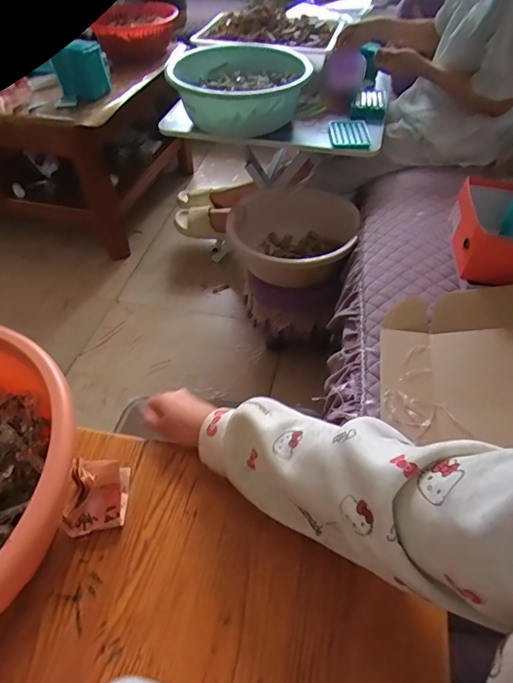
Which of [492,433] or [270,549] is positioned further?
[492,433]

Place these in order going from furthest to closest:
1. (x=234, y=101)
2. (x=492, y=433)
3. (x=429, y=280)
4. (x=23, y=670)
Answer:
(x=234, y=101)
(x=429, y=280)
(x=492, y=433)
(x=23, y=670)

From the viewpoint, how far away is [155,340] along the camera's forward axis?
1.293 meters

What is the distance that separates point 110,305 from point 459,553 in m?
1.424

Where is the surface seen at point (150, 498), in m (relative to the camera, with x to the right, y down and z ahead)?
(-0.118, 0.176, 0.494)

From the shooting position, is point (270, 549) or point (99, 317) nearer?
point (270, 549)

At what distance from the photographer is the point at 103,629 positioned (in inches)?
16.37

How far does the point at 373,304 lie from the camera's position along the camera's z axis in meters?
0.828

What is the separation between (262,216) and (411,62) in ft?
1.823

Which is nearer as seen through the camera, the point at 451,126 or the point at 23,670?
the point at 23,670

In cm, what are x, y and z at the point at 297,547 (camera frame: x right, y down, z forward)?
(4.2, 21.2, 45.4)

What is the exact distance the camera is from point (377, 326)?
0.776 metres

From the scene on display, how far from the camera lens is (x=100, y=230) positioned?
157.3cm

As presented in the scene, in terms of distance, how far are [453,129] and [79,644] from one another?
4.342 ft

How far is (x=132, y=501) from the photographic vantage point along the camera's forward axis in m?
0.492

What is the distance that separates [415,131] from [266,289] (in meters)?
0.567

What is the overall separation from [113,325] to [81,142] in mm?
579

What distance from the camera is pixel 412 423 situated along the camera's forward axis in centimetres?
63.8

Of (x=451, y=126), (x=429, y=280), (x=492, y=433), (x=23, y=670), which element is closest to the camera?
(x=23, y=670)

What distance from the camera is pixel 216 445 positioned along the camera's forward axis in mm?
468

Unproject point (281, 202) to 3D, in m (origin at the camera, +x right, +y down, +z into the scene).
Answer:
(0.075, -0.414, 1.321)

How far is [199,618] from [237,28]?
58.75 inches

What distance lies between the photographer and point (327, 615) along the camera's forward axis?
419mm
